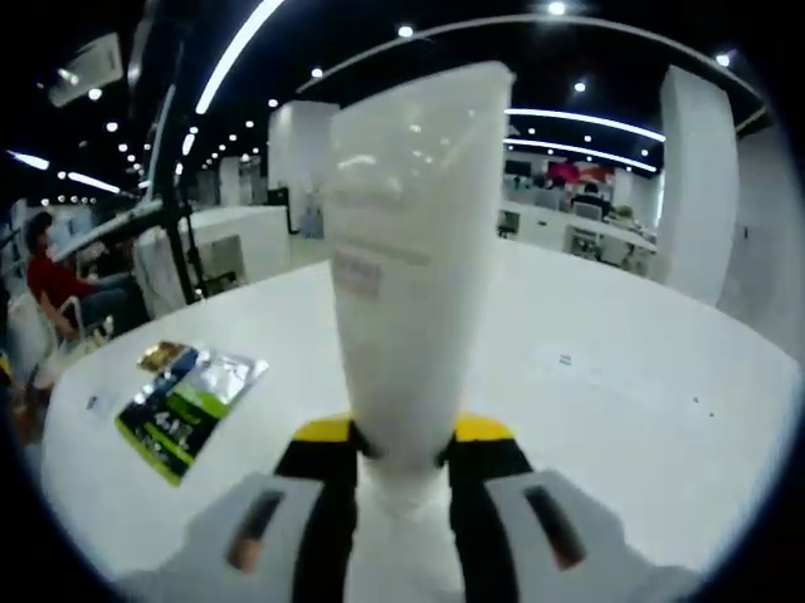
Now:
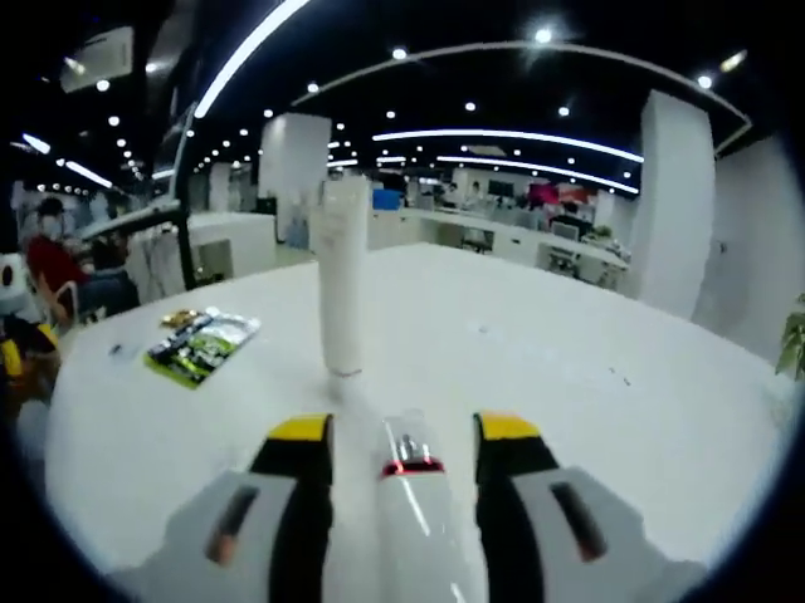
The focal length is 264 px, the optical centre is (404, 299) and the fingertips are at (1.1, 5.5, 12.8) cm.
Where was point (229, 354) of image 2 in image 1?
[219, 419]
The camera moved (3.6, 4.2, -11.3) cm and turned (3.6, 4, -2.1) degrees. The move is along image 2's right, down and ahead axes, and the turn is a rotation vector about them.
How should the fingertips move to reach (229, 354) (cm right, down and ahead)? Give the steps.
In image 1: (219, 419)
Lens distortion: too large to triangulate
Depth ≈ 25.7 cm
Right of the camera ≈ -20.6 cm
Down from the camera ≈ 6.5 cm
Offset = (right, down, depth) − fingertips = (-20.6, 6.5, 25.7) − (1.1, 5.5, 12.8) = (-21.7, 1.0, 12.9) cm
Between the fingers? no
